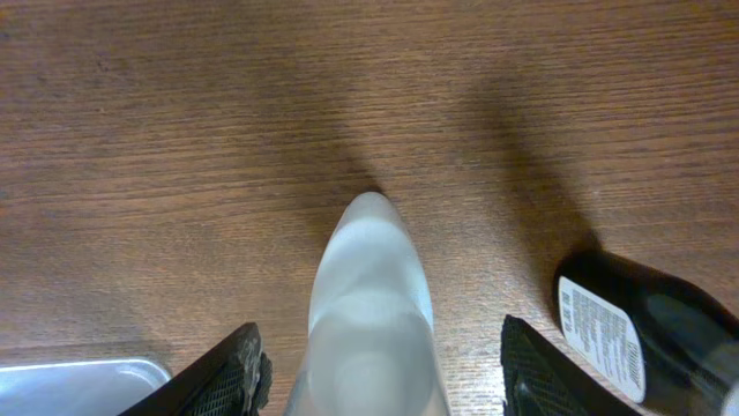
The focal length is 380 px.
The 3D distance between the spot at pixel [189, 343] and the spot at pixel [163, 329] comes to 0.6in.
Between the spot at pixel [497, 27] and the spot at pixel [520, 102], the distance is 1.4in.
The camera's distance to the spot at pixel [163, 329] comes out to 7.6in.
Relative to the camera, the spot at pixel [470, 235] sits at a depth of 7.3in.
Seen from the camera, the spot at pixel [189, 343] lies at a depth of 7.6in.
